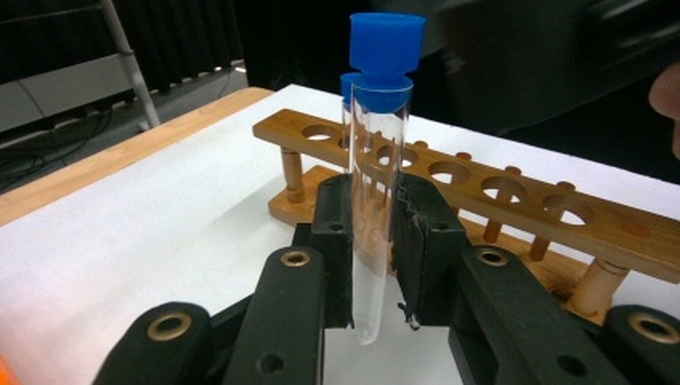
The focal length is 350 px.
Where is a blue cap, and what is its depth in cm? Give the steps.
Position in the image: (385, 36)
Edge pixels: (350, 49), (420, 49)
Apparent span = 420 - 350 = 70 px
Real span ≈ 1.3 cm
Distance = focal length · real span / apparent span = 350 · 1.3 / 70 = 6.5 cm
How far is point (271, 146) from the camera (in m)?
0.39
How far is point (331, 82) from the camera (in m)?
1.34
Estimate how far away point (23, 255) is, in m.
0.27
